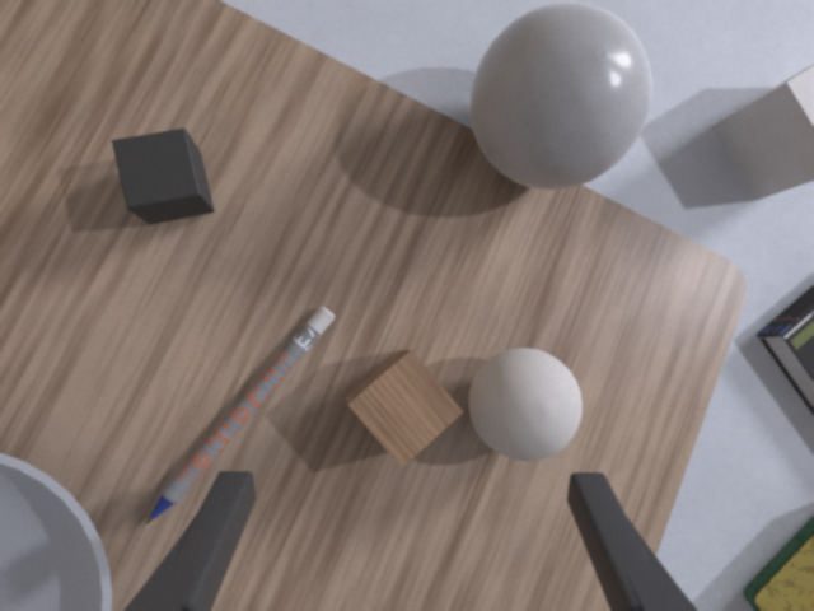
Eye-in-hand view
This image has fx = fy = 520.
1. Please report the distance between the lens and the ball located at (525, 404).
18.1 cm
2. In a straight line, how far is the pen from the fingertips?
10.9 cm
3. Exercise: find the lateral displacement from the fingertips to the ball located at (561, 96).
right: 4.9 cm
4. Give the up/down error between the gripper's forward axis and the cube located at (163, 176), measured in the wrist camera view.
up: 5.3 cm
5. How close are the fingertips to the cube located at (773, 136), distance-wise?
22.6 cm
6. quick check: the cube located at (163, 176) left or right of the tool tip
left
7. Hey, is the cube located at (403, 406) within 4 cm of your fingertips right now? Return a boolean.
false
8. In the hand cam, gripper up or down to aim squarely at the ball located at (561, 96)?
up
